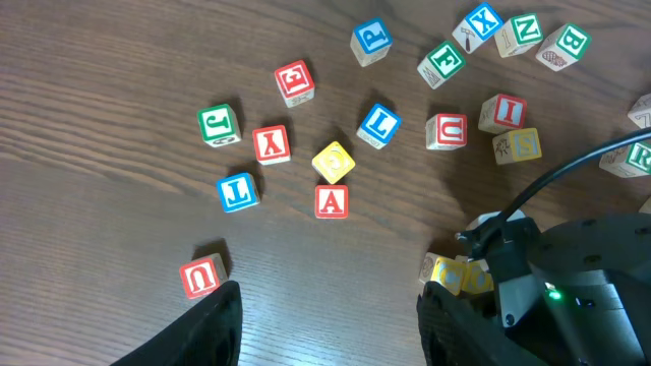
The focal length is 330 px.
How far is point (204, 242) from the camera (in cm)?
32.6
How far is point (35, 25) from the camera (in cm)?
32.8
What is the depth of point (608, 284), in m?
0.14
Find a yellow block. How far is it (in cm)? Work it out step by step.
Position in the image: (333, 163)
Edges: (320, 173), (346, 152)
Size in pixels = √((346 - 320)² + (173 - 152)²) = 33 px
Physical size ≈ 3.1 cm
Distance = focal length · physical size / size in pixels = 330 · 3.1 / 33 = 31.0 cm
